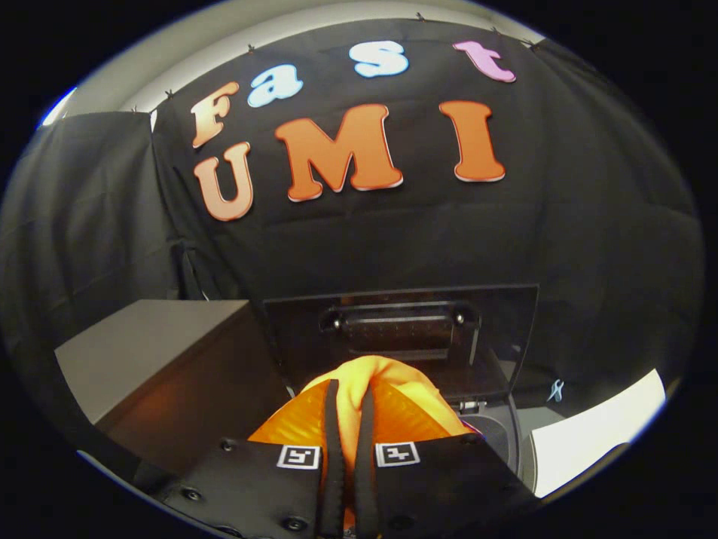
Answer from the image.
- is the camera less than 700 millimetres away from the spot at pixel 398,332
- yes
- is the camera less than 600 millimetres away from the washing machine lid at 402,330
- yes
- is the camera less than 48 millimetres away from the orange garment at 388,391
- no
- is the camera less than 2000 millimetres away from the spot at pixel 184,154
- yes
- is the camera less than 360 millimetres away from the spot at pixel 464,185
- no
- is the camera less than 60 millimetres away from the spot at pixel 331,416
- no
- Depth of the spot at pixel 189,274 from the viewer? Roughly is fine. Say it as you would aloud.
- nine hundred seventy-three millimetres
